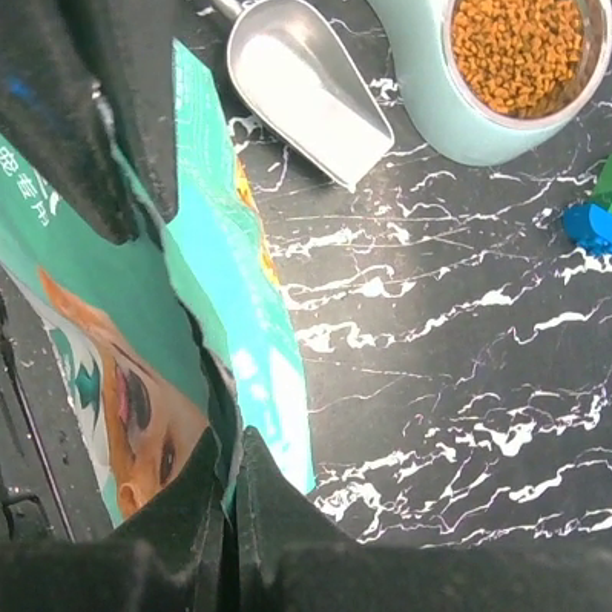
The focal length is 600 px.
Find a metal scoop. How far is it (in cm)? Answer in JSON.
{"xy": [307, 88], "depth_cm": 44.4}
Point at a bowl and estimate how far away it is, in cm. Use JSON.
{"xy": [424, 109], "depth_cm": 45.7}
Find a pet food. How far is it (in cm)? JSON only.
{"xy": [514, 40], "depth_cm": 44.2}
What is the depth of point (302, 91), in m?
0.44
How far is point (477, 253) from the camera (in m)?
0.50
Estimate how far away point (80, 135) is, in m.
0.08
